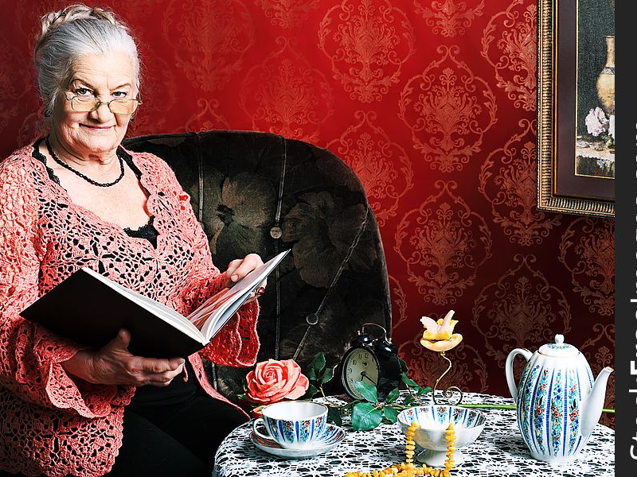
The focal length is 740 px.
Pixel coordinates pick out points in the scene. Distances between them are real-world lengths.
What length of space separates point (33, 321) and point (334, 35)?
5.22 feet

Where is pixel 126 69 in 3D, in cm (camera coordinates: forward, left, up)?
(187, 49, 43)

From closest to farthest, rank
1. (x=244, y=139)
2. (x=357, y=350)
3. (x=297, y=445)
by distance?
(x=297, y=445) → (x=357, y=350) → (x=244, y=139)

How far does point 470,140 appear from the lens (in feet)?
8.60

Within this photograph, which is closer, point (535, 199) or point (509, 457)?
point (509, 457)

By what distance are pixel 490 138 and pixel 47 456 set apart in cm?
177

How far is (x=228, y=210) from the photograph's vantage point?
2368 mm

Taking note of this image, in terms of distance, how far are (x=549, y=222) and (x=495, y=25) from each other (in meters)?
0.71

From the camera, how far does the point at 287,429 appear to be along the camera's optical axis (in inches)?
53.8

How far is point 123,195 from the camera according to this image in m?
1.90

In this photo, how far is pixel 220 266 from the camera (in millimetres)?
2350

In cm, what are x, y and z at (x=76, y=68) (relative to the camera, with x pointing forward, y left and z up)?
(181, 59, 42)

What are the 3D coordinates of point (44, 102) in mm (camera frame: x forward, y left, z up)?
(1874, 699, 346)

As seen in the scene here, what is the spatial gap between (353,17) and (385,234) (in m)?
0.78

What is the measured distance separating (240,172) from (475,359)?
43.3 inches

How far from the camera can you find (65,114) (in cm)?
180

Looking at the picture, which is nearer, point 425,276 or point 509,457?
point 509,457

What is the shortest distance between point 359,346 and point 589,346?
3.87 ft

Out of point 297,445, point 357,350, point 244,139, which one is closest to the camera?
point 297,445

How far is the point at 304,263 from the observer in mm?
2380

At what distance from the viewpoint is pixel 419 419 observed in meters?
1.44

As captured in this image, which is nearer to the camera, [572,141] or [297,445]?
[297,445]

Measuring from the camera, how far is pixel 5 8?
8.38ft
